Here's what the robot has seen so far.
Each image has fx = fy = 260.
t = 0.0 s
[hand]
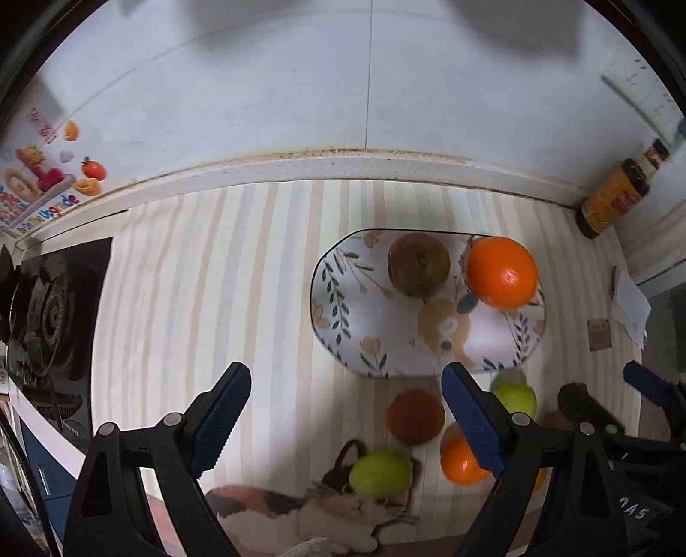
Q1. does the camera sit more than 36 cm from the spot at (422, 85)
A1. no

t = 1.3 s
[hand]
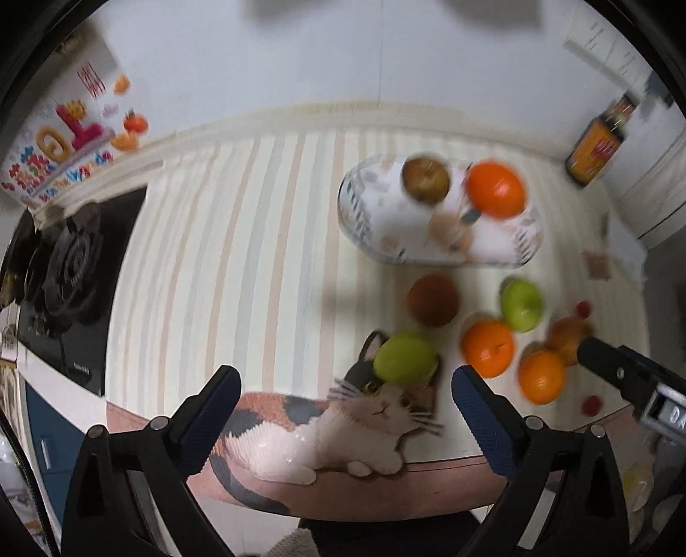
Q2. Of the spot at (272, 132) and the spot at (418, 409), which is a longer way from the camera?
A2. The spot at (272, 132) is deeper.

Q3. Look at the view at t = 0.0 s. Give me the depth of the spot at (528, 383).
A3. That's 24.9 cm.

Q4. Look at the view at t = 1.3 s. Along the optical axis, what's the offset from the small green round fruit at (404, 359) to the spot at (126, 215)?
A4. 12.6 cm more distance.

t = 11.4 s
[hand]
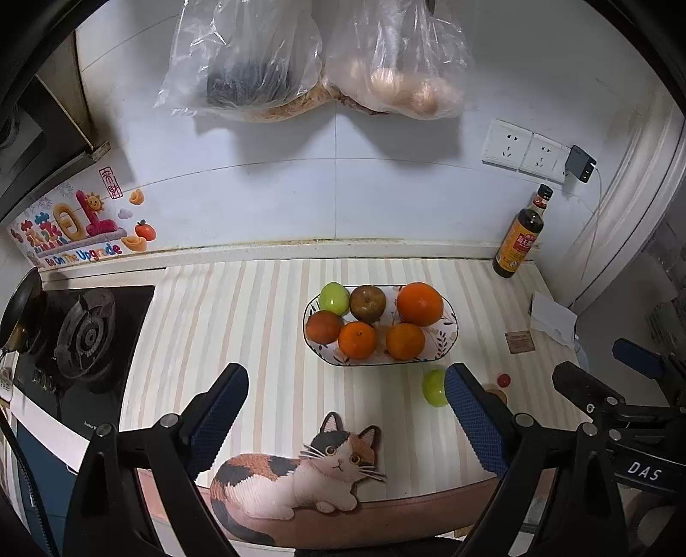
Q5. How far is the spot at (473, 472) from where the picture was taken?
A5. 30.9 cm, roughly.

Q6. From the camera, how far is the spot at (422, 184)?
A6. It's roughly 43.1 cm from the lens.

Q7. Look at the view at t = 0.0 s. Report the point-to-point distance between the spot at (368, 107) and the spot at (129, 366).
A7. The distance is about 44.3 cm.

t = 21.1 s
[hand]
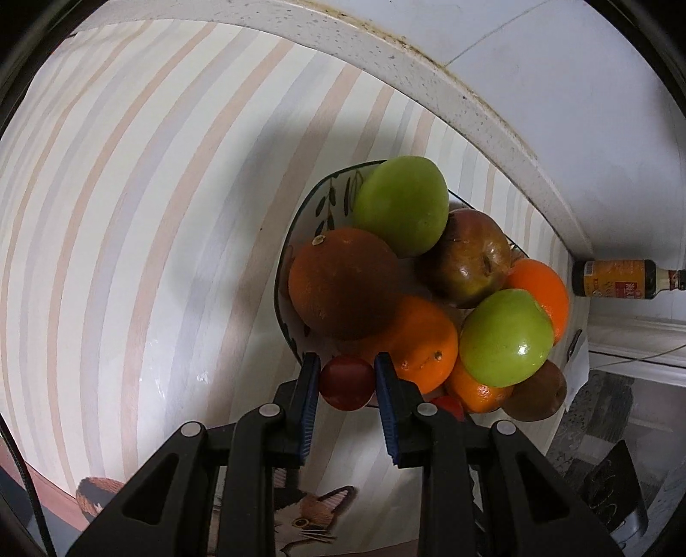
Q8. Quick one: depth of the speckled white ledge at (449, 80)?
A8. Approximately 15.5 cm.

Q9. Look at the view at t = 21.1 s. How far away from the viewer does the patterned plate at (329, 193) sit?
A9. 14.0 cm from the camera.

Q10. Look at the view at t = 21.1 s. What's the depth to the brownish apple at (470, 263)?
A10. 13.6 cm, roughly.

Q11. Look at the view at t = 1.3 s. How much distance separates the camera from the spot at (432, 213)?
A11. That's 31.1 cm.

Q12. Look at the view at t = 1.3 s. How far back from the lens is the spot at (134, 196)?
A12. Maybe 36.7 cm.

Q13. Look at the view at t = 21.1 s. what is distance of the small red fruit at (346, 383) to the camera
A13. Maybe 10.4 cm.

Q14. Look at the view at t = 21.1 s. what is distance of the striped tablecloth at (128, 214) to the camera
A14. It's about 11.6 cm away.

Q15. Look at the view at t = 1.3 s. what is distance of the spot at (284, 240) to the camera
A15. Around 31.7 cm.

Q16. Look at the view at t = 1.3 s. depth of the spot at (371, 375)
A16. The spot at (371, 375) sits about 26.6 cm away.

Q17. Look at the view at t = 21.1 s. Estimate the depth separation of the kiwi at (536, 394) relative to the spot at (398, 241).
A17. The gap is 2.9 cm.

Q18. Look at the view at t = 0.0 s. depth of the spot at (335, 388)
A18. It's about 25.7 cm away.

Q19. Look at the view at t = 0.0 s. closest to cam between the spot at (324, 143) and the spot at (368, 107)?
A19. It looks like the spot at (368, 107) is nearer.

